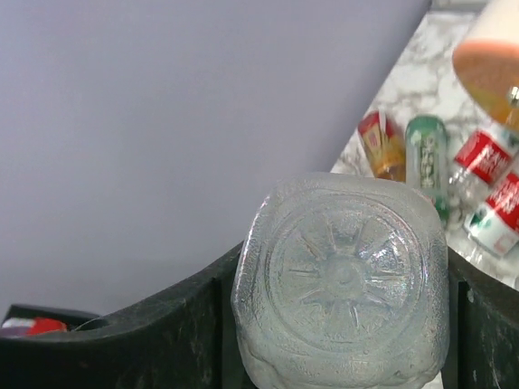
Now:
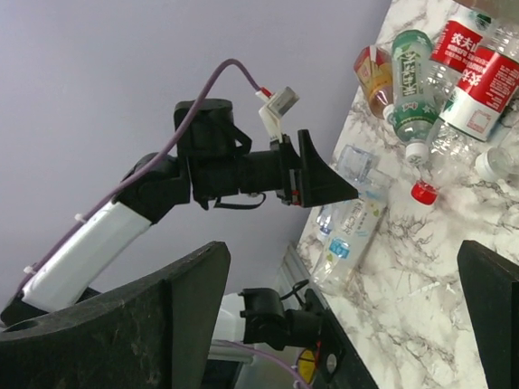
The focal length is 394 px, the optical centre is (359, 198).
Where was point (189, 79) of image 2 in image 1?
[177, 104]
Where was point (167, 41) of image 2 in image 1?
[160, 60]
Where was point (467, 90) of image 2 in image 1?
[494, 209]
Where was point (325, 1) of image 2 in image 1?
[332, 47]
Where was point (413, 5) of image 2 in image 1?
[423, 78]
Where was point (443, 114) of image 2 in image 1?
[470, 226]
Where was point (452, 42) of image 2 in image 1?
[482, 153]
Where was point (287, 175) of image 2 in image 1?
hidden
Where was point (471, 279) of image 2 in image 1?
on the gripper
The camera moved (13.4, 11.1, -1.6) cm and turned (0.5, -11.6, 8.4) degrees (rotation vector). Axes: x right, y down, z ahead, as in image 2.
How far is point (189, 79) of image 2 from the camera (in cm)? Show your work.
In image 1: (177, 104)
Lens distortion: small
Without the rotation = (177, 104) rotated by (-0.5, 11.6, -8.4) degrees = (256, 134)
Shift in x = 256 - 189 = 67 px
Pixels from centre = 256 - 359 = -103 px
Depth = (focal length * move right - pixels from centre * move ahead) / shift = (394 * 13.4 - (-103) * (-1.6)) / 67 = (5279.6 - 164.8) / 67 = 5114.8 / 67 = 76.3 cm
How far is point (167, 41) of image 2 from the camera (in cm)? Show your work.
In image 1: (160, 60)
Lens distortion: small
Without the rotation = (160, 60) rotated by (-0.5, 11.6, -8.4) degrees = (236, 97)
Shift in x = 236 - 167 = 69 px
Pixels from centre = 236 - 359 = -123 px
Depth = (focal length * move right - pixels from centre * move ahead) / shift = (394 * 13.4 - (-123) * (-1.6)) / 69 = (5279.6 - 196.8) / 69 = 5082.8 / 69 = 73.7 cm
